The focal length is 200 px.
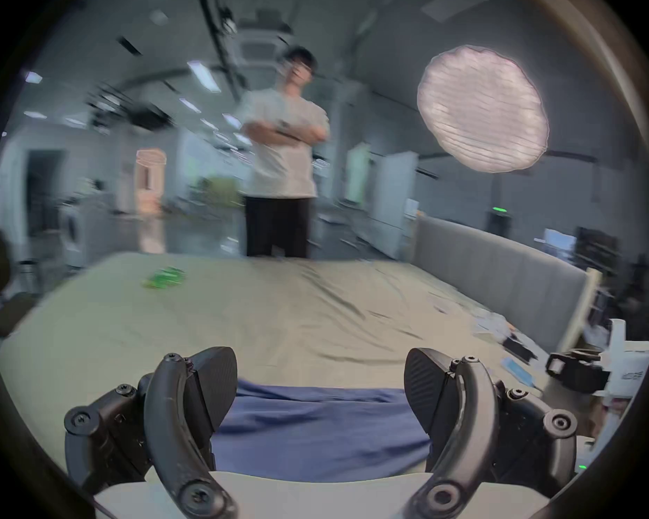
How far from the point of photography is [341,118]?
16.898 feet

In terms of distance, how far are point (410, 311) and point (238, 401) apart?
0.657 m

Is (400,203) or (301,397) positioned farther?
(400,203)

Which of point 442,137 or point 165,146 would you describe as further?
point 165,146

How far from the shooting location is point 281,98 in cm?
81.1

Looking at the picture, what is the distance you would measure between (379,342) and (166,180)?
25.349ft

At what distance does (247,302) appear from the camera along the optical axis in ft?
2.096

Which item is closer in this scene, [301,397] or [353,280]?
[301,397]

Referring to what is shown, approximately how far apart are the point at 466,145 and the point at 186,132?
7690 millimetres

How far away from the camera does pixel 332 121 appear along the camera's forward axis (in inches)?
209.63

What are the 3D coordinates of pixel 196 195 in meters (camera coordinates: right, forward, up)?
(-4.285, 5.522, 2.138)

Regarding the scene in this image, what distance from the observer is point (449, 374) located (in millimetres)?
64

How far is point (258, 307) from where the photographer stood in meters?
0.625

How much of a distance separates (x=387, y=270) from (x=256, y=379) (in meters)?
0.979

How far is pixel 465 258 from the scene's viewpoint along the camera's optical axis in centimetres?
89.2

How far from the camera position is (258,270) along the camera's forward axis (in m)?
0.908

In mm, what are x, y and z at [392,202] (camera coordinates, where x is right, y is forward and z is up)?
(1174, 3204, 979)

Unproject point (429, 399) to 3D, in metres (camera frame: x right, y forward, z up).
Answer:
(0.051, 0.072, -0.068)

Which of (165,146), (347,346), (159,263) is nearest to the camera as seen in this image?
(347,346)

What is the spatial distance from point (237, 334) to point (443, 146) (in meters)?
1.626

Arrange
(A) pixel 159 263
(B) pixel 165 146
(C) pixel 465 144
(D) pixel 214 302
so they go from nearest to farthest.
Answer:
(D) pixel 214 302, (A) pixel 159 263, (C) pixel 465 144, (B) pixel 165 146

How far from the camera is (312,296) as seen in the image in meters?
0.745

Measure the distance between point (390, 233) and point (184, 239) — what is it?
374.5 cm
